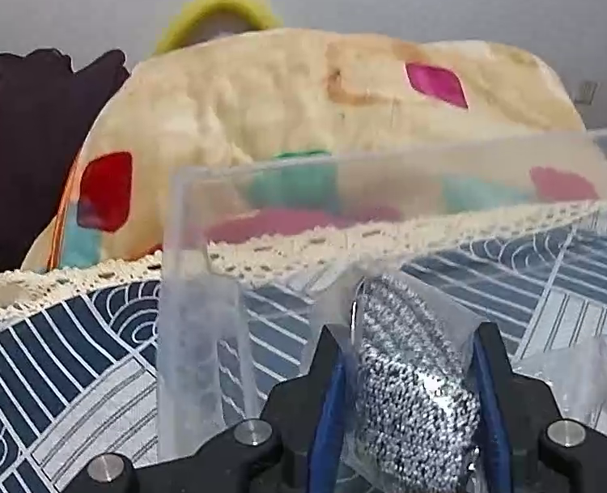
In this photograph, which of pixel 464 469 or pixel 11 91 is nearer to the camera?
pixel 464 469

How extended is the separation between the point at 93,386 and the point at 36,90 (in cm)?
56.4

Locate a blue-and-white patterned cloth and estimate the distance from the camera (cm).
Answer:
(35,380), 20.8 cm

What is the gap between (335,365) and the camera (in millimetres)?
103

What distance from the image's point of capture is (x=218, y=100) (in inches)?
23.37

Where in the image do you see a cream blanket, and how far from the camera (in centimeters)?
[333,95], 60.2 centimeters

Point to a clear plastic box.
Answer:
(414, 165)

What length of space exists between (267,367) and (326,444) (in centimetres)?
12.8

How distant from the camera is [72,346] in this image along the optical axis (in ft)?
0.735

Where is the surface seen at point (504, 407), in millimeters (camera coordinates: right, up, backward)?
(35, -29, -80)

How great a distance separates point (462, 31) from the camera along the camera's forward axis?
1.396 meters

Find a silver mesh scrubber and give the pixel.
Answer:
(414, 404)

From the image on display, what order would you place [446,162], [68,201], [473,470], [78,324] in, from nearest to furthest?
[473,470] → [446,162] → [78,324] → [68,201]

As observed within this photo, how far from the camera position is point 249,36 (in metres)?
0.688

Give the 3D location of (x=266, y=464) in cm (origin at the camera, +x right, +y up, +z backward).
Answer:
(-0.8, -3.6, -7.8)

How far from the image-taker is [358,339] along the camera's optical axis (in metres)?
0.114

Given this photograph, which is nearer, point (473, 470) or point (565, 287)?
point (473, 470)

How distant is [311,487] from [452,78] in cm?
68.9

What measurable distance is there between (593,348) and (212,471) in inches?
7.18

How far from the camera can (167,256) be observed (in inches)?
6.00

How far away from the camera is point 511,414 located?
79 millimetres
